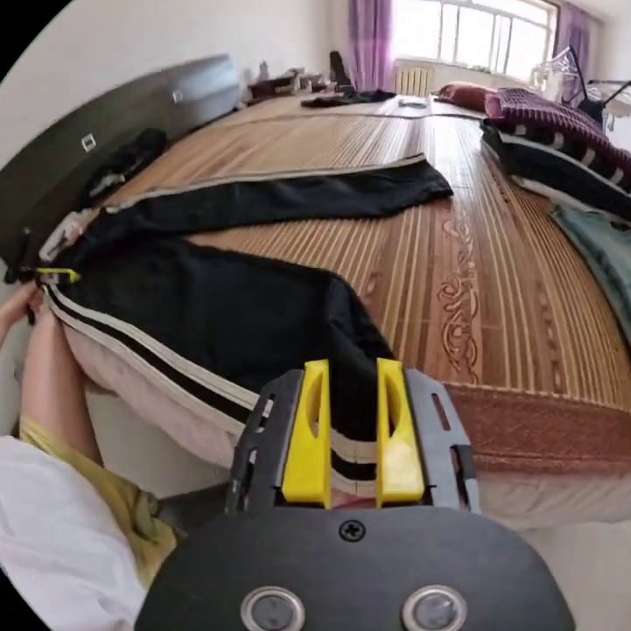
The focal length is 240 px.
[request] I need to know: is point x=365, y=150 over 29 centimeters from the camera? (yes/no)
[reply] Yes.
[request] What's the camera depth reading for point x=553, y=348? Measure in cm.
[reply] 16.8 centimeters.
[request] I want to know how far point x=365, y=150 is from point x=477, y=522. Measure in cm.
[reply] 73.0 centimeters.
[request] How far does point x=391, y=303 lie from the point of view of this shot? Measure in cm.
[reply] 26.4 centimeters.
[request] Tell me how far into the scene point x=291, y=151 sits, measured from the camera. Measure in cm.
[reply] 63.7 centimeters.
